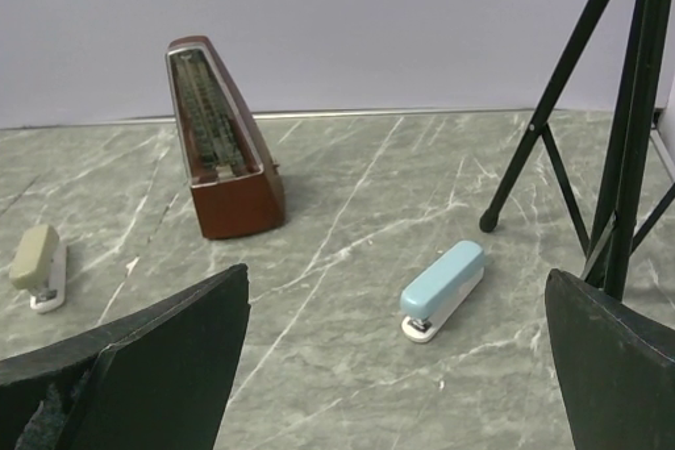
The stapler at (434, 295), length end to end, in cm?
10.3 cm.

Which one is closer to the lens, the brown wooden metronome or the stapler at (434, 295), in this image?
The stapler.

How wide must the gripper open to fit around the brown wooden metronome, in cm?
7.7 cm.

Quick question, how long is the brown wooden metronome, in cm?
20.8 cm.

